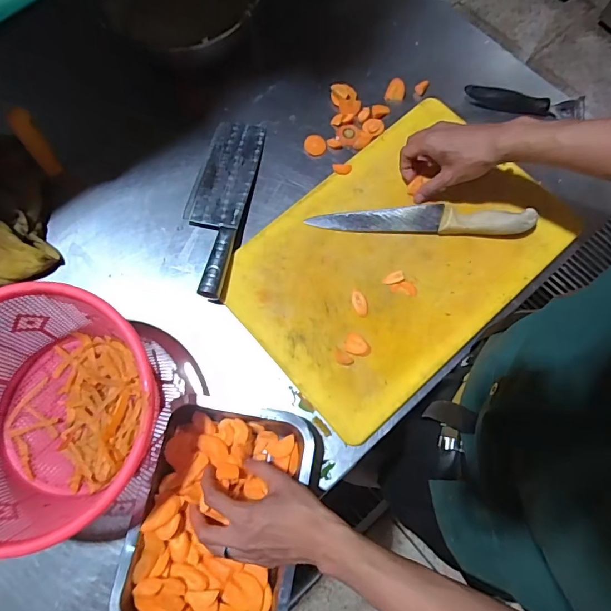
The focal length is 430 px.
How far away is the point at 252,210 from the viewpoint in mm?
621

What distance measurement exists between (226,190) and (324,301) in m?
0.217

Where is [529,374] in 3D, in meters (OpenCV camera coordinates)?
(0.163, 0.050, 0.310)

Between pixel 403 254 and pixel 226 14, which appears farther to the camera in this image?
pixel 226 14

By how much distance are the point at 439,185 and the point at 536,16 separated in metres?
1.811

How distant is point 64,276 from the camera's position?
0.592 meters

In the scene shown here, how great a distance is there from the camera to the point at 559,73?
173.4 centimetres

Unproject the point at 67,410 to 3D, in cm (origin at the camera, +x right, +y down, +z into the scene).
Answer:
(-30.2, 13.3, 54.3)

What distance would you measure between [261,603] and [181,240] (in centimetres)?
46.3

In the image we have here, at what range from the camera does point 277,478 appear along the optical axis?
0.467 metres

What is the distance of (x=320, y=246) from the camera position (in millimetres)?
591

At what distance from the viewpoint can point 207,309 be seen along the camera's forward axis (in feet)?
1.924

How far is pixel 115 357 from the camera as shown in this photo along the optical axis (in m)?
0.551

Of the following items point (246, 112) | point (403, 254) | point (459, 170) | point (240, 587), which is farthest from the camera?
point (246, 112)

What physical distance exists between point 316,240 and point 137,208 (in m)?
0.267

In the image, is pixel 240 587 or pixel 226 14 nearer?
pixel 240 587

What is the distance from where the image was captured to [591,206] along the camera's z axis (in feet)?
2.042

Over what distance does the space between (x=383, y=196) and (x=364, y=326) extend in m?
0.193

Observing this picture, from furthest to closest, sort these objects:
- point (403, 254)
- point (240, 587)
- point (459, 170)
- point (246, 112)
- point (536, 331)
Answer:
point (246, 112)
point (403, 254)
point (459, 170)
point (240, 587)
point (536, 331)

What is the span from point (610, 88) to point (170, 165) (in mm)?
1885

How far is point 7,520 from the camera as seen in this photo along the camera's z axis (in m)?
0.445

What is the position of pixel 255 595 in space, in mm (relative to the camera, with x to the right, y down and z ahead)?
(-55, 319, 470)

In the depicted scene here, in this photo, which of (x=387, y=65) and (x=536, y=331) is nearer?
(x=536, y=331)
